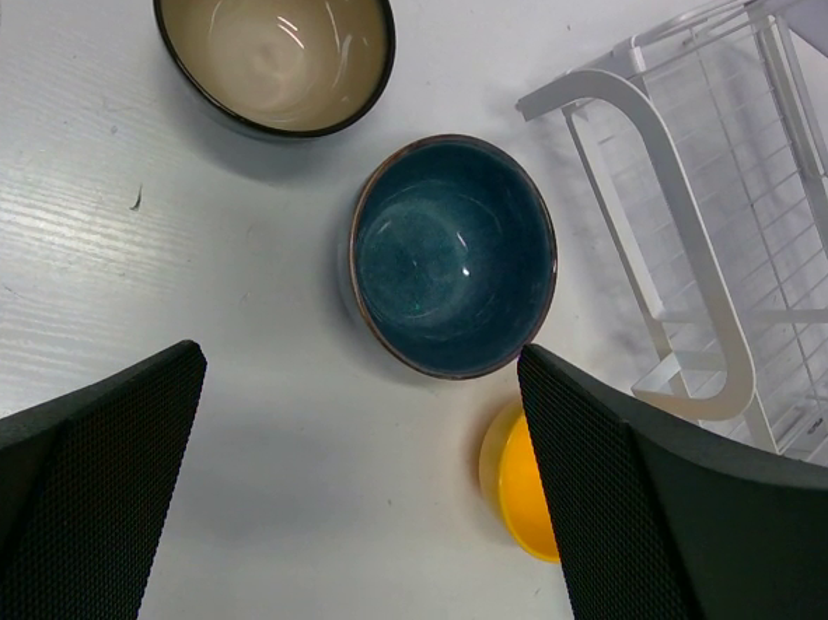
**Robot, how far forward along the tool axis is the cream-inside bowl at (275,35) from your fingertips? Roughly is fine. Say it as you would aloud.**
Nine inches

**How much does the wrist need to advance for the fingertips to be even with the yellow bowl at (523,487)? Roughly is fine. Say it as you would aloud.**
Two inches

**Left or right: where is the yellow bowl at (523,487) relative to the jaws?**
Right

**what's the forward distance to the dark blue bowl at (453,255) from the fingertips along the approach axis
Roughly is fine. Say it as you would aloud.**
Seven inches

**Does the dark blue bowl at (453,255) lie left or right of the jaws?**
Right

